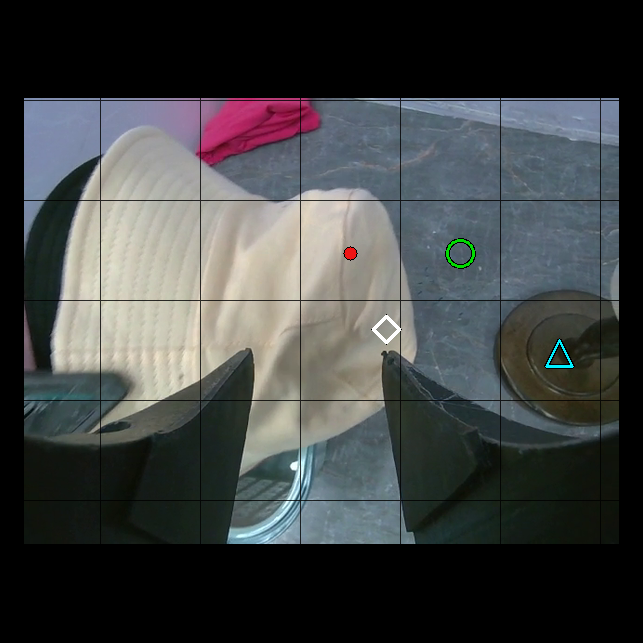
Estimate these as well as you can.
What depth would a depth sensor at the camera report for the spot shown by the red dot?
18.3 cm
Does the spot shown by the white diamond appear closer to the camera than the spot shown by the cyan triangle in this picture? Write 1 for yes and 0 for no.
1
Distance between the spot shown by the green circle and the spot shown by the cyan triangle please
17.0 cm
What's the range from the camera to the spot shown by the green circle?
48.2 cm
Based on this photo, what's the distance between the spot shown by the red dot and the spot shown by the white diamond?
4.9 cm
